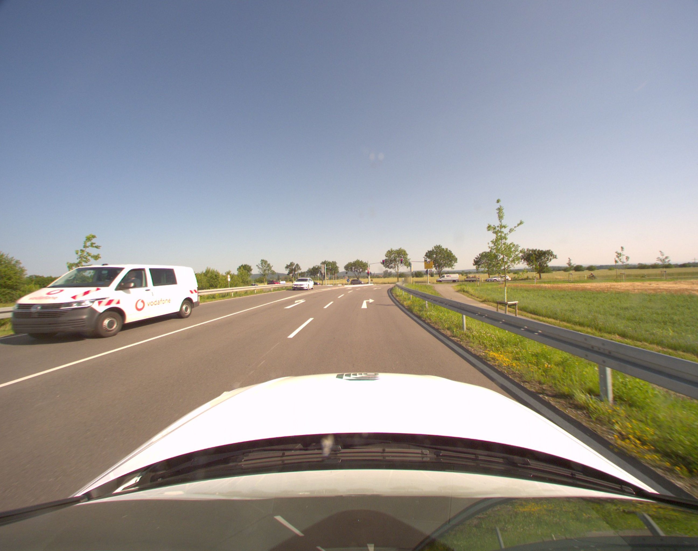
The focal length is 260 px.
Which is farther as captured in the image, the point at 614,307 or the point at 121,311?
the point at 614,307

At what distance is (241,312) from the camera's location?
36.4 feet

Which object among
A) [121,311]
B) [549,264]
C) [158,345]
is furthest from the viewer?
[549,264]

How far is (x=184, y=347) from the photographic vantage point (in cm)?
567

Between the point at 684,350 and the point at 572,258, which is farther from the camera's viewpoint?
the point at 572,258

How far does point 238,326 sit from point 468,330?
21.6 feet

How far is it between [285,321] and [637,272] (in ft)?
349

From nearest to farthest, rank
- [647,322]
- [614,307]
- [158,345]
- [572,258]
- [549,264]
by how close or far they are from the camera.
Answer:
[158,345], [647,322], [614,307], [572,258], [549,264]

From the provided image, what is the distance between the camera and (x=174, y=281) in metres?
9.13

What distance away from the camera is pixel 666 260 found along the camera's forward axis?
163 feet

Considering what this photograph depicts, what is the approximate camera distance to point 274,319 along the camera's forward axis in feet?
30.3

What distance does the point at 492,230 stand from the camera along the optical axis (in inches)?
457

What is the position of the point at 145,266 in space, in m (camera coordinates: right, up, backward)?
(-7.26, 0.27, -9.09)

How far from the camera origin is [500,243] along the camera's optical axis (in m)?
11.4

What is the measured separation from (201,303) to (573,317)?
2190 cm

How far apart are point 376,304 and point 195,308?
821cm

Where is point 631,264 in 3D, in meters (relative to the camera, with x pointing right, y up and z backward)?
(49.05, 1.74, -46.15)

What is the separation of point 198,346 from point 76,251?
14.1 m

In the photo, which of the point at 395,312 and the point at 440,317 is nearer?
the point at 440,317

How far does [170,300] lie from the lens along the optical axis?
8.92 m

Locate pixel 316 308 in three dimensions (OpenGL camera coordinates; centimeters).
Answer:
(-178, -161, -1229)

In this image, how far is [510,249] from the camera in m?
10.7

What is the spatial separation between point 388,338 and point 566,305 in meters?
23.1
